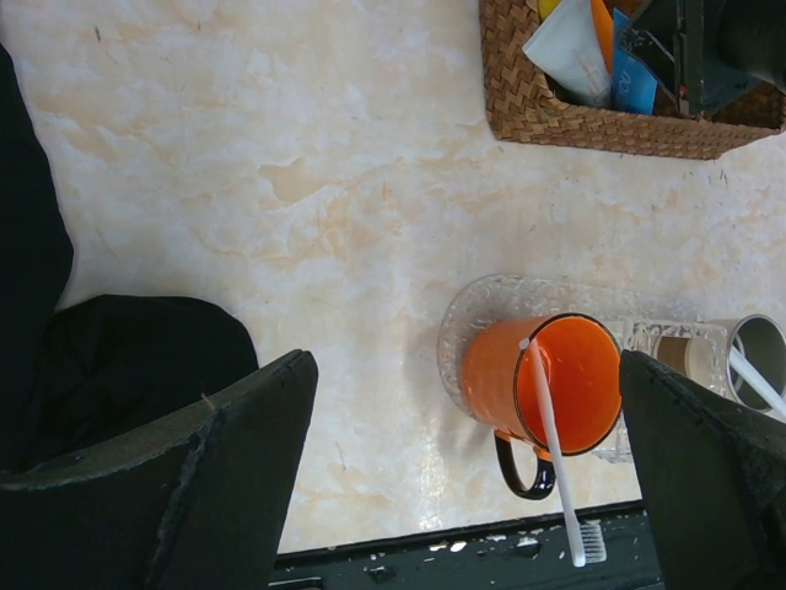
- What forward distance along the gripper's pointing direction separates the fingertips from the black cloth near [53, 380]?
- 0.052m
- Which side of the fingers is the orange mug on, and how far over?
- right: 0.075m
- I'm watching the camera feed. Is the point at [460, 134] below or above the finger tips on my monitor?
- above
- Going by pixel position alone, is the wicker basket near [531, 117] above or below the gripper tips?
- above
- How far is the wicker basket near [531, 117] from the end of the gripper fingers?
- 0.277m
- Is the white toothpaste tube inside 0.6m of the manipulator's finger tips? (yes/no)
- yes
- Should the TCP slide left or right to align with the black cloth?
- left
